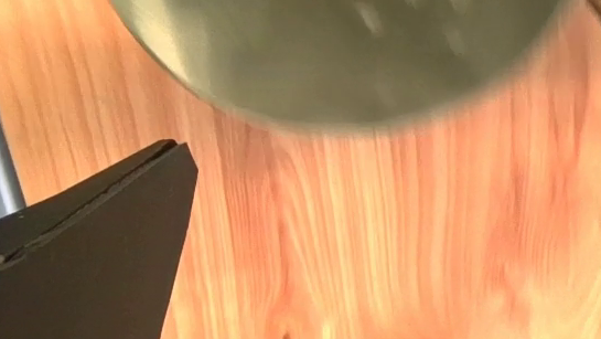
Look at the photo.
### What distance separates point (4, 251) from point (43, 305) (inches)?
0.3 in

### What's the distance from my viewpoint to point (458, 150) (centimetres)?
21.6 cm

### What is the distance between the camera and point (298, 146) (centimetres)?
21.4 cm

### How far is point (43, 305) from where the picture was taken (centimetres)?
9.7 cm

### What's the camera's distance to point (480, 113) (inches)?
8.2 in

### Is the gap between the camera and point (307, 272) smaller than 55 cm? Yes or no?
yes

